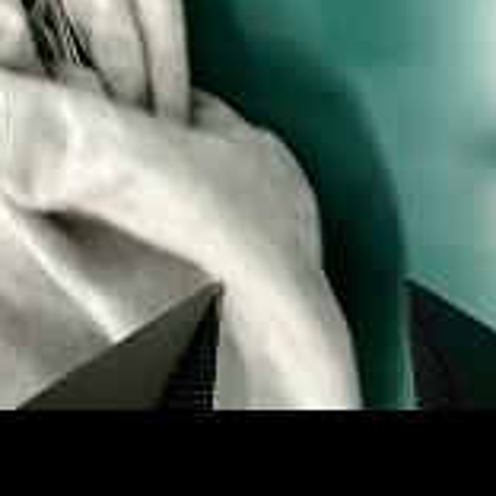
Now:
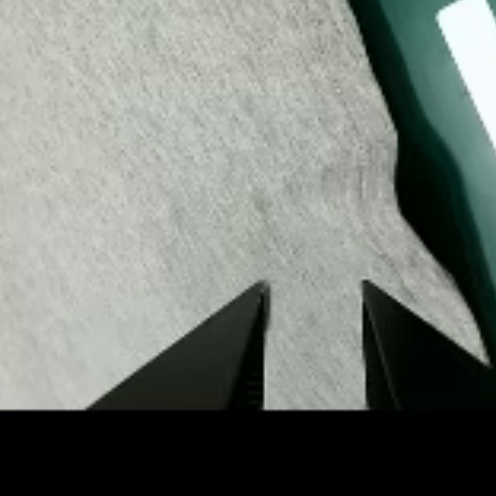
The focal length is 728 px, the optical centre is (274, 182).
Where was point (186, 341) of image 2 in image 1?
on the gripper
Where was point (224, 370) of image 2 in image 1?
on the gripper
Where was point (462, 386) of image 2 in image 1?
on the gripper
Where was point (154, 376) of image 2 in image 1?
on the gripper
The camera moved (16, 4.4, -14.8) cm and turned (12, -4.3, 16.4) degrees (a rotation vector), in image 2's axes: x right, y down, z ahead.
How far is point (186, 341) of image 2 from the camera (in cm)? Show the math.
Same point in image 1: it moves with the camera, so can't triangulate
Depth ≈ 13.2 cm
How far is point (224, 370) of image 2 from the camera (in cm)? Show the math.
Same point in image 1: it moves with the camera, so can't triangulate
Depth ≈ 12.3 cm
